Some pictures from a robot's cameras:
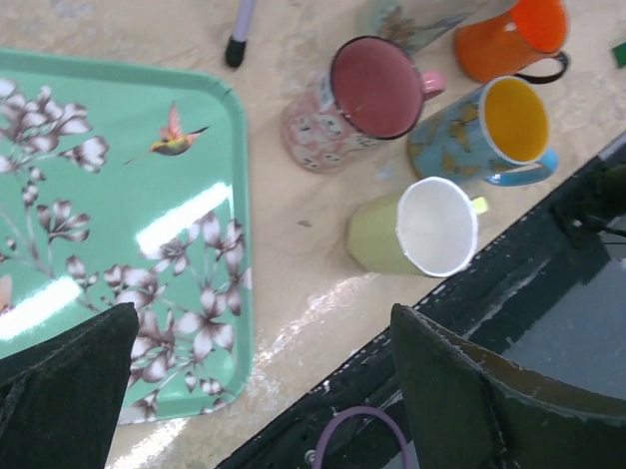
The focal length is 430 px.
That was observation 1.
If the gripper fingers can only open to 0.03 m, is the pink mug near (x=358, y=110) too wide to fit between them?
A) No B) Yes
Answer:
B)
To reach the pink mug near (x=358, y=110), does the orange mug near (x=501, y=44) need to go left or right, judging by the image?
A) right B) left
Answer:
B)
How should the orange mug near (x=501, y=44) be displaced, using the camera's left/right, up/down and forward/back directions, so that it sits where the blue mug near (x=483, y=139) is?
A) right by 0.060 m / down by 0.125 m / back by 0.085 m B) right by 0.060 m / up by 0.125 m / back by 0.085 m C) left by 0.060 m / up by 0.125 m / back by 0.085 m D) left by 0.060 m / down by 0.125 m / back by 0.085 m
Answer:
D)
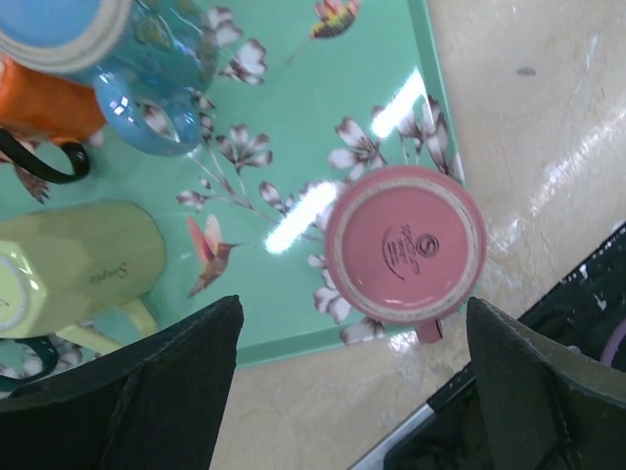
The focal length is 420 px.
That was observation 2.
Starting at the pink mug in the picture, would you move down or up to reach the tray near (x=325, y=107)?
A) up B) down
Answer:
A)
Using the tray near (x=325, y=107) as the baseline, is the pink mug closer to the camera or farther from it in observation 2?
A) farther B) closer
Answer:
B)
